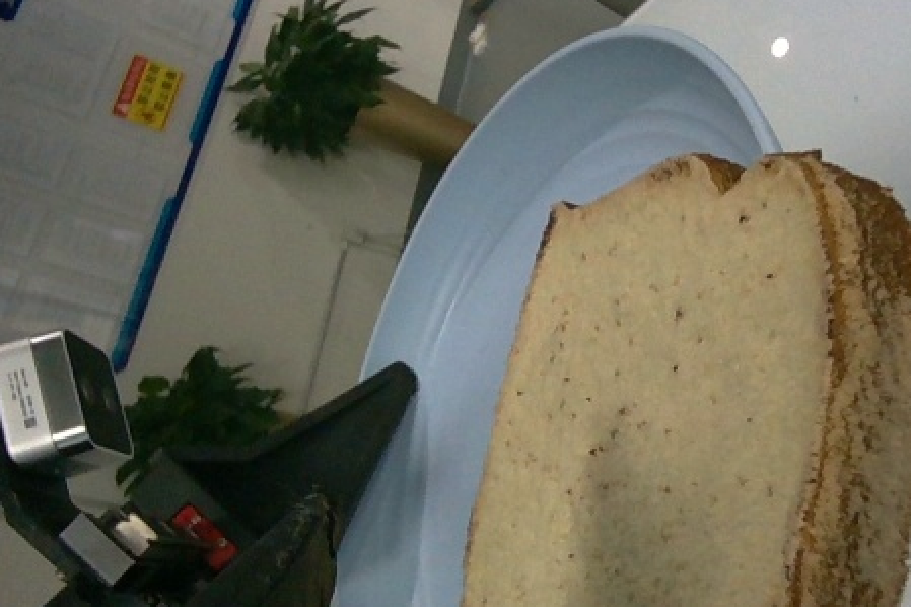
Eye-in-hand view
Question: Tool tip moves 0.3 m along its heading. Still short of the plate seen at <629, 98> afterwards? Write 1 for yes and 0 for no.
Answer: 0

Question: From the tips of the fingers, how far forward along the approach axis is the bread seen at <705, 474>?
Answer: That'd be 16 mm.

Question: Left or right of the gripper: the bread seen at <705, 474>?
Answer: Right, I think.

